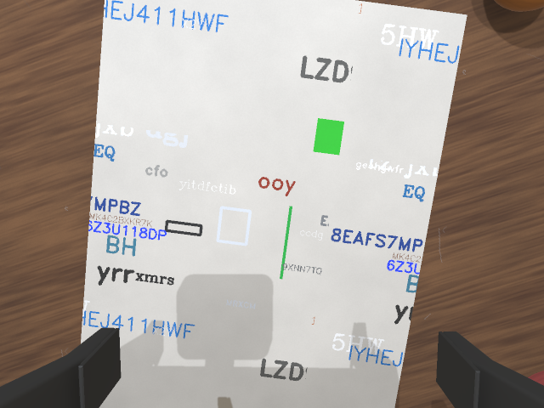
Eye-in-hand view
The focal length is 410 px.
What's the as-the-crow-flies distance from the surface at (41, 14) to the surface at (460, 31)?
~245 mm

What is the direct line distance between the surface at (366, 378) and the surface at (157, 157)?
~195 mm

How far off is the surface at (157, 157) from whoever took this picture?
~248 mm

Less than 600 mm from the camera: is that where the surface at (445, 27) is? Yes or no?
Yes

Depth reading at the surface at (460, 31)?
~235 mm

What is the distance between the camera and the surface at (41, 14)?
~238 mm

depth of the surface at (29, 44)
~241 mm

